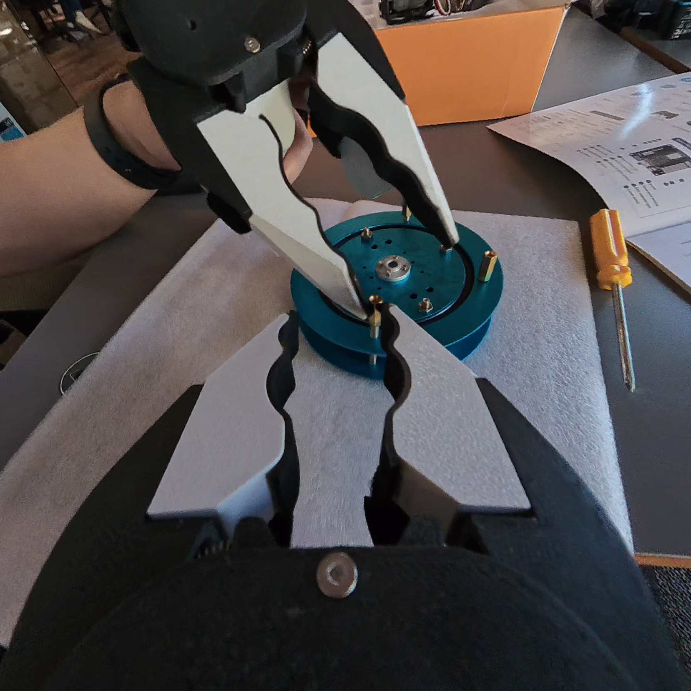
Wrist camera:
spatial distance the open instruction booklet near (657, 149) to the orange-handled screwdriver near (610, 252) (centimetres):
13.8
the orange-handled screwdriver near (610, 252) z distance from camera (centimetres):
20.8
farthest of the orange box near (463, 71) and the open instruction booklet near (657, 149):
orange box
